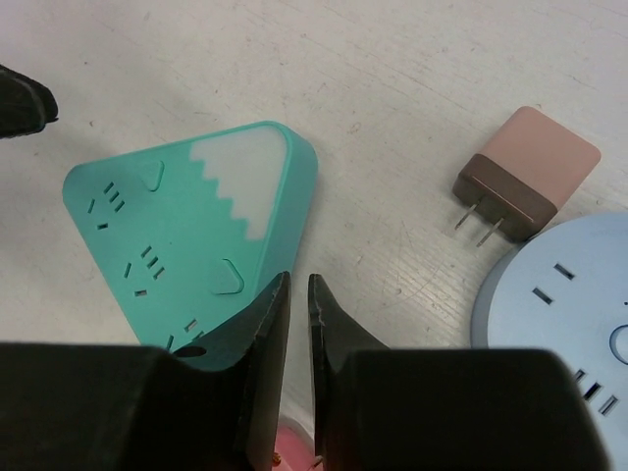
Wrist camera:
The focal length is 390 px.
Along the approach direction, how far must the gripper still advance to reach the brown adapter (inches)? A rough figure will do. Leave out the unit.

2

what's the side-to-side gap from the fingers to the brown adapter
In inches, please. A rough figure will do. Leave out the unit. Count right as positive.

+4

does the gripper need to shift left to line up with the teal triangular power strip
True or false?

true

